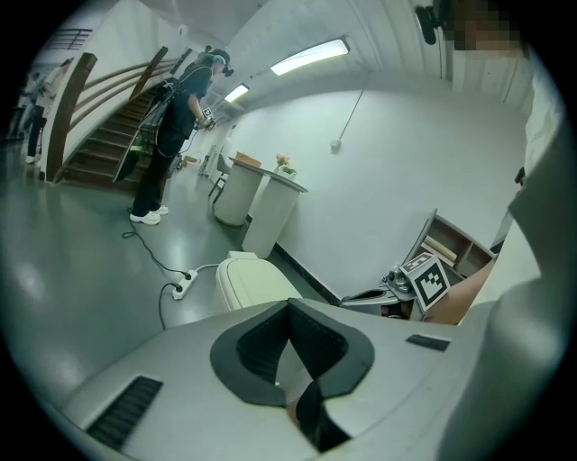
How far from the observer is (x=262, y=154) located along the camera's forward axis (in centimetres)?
216.4

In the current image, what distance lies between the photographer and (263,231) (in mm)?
1231

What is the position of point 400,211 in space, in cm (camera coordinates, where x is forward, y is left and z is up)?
(87.5, -85.9, 14.4)

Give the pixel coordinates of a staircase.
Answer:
[109, 134]

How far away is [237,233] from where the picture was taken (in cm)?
158.8

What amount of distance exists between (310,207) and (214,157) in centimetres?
472.1

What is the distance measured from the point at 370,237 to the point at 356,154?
0.805m

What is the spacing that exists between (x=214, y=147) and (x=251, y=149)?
322.2 cm

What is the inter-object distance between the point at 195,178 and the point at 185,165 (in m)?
2.758

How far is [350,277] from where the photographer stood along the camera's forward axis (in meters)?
1.080

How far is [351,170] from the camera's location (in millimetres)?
1169

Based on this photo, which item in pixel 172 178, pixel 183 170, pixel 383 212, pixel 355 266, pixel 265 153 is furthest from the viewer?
pixel 183 170

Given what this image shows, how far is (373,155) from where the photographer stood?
40.65 inches

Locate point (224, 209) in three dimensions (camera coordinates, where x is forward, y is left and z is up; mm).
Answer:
(1616, 833, 259)

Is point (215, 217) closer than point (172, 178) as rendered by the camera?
Yes

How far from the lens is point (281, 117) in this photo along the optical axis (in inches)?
78.60

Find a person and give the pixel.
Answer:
[177,117]

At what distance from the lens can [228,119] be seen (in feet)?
13.973
